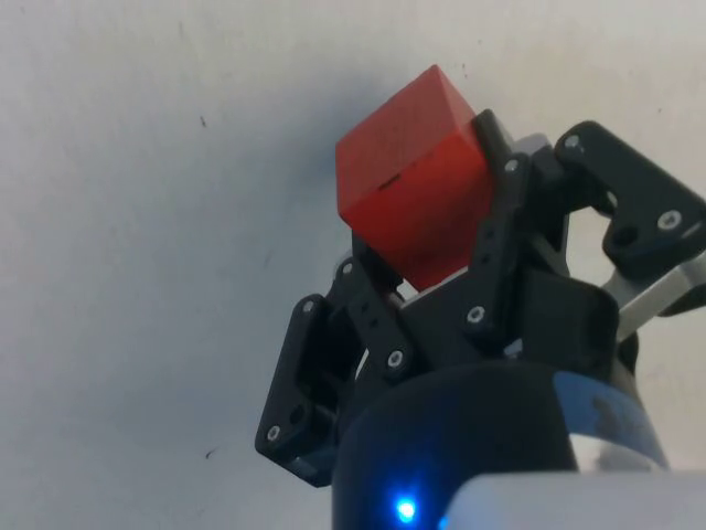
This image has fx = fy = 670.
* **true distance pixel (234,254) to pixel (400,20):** 152 millimeters.
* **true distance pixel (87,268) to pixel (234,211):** 92 millimeters.
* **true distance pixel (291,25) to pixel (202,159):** 81 millimeters.
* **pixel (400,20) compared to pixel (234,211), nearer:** Pixel (400,20).
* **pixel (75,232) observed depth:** 360 millimeters.
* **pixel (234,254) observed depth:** 373 millimeters.
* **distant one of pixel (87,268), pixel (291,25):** Pixel (87,268).
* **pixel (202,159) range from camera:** 337 millimeters.
